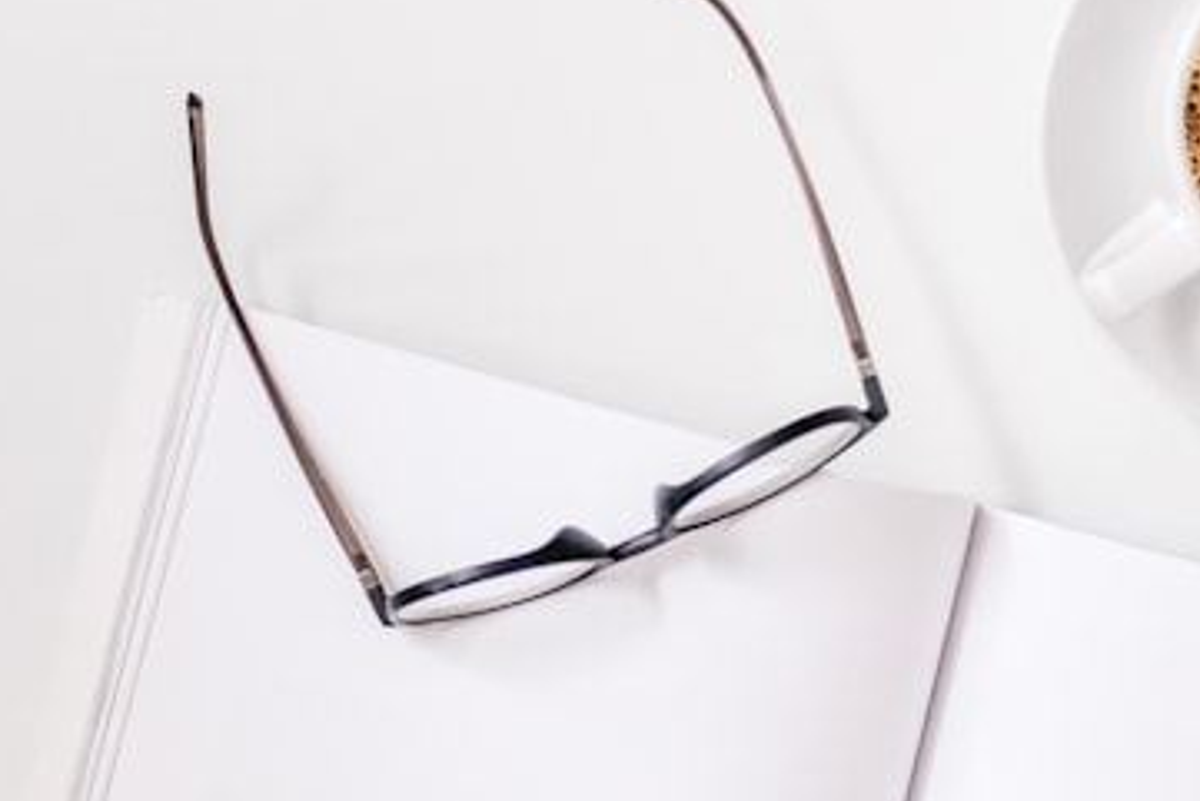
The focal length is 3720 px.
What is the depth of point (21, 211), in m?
0.938
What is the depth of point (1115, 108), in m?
0.899
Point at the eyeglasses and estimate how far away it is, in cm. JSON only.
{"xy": [673, 496], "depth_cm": 88.3}
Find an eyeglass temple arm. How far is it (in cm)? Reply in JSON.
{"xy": [274, 383], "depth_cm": 90.8}
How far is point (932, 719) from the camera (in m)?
0.892
